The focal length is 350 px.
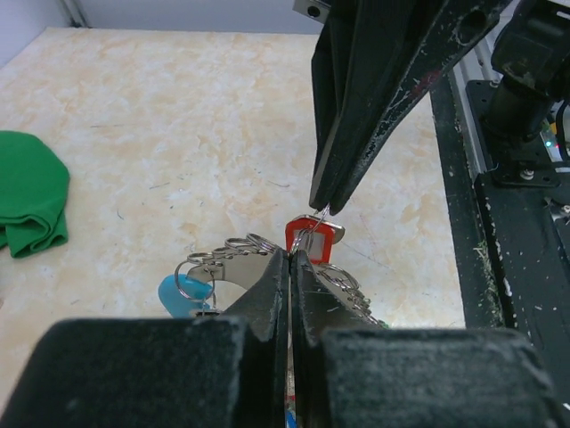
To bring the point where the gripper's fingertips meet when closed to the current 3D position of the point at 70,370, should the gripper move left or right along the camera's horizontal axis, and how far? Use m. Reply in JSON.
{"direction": "left", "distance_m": 0.021}

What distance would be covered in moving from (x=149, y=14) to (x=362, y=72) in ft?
2.442

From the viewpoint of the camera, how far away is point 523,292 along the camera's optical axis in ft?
1.028

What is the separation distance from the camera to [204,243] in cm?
36.1

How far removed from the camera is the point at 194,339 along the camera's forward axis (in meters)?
0.033

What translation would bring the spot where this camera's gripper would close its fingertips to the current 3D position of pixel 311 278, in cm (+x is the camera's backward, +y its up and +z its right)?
(3.9, -0.1, 0.6)

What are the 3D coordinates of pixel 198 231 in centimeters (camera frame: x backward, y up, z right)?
(-37.0, -1.8, -9.7)

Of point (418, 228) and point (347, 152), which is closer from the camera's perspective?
point (347, 152)

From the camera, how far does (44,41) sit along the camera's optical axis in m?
0.636

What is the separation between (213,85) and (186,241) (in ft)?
0.920

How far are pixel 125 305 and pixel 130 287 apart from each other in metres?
0.018

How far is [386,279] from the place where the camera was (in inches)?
12.98

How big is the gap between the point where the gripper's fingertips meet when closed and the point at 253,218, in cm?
23.3

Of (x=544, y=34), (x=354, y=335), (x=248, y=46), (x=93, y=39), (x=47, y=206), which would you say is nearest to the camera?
(x=354, y=335)

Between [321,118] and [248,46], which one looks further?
[248,46]

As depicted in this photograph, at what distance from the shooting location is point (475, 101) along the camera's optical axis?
469 millimetres

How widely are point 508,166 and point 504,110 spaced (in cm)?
6.8

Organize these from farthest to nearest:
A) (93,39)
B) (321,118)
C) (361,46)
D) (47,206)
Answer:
(93,39) → (47,206) → (321,118) → (361,46)

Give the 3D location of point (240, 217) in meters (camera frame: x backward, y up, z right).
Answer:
(-0.380, -0.003, -0.054)

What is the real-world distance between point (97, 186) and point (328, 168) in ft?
1.229

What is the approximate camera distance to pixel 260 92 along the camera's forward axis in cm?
51.5

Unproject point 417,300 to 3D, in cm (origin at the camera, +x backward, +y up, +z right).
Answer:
(-31.6, -7.9, 11.7)

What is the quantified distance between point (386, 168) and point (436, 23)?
12.51 inches

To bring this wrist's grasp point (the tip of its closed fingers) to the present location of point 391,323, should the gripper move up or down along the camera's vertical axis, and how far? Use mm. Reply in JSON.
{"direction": "down", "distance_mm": 76}

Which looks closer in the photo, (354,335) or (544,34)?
(354,335)

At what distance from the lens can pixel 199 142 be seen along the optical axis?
0.455m

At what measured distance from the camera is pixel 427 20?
106 millimetres
